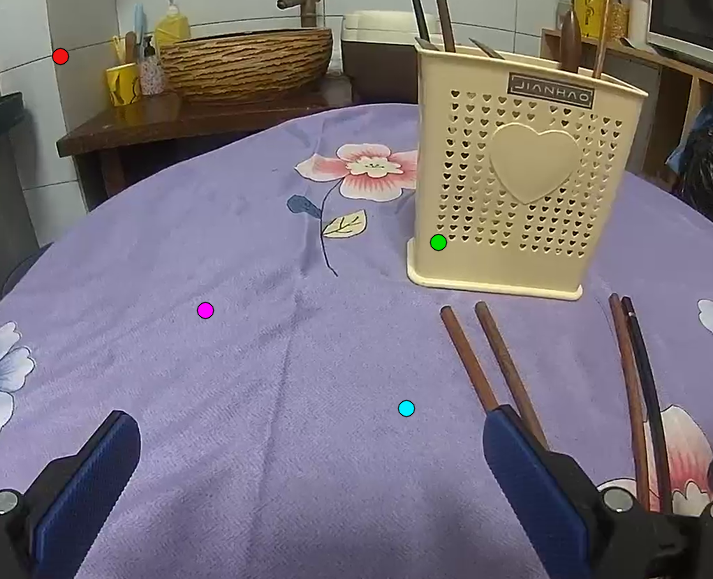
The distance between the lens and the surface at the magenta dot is 10.2 inches.
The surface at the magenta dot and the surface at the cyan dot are 5.5 inches apart.
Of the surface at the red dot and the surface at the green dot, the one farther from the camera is the surface at the red dot.
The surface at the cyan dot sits 8.2 inches from the camera.
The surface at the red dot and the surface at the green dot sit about 35.1 inches from each other.
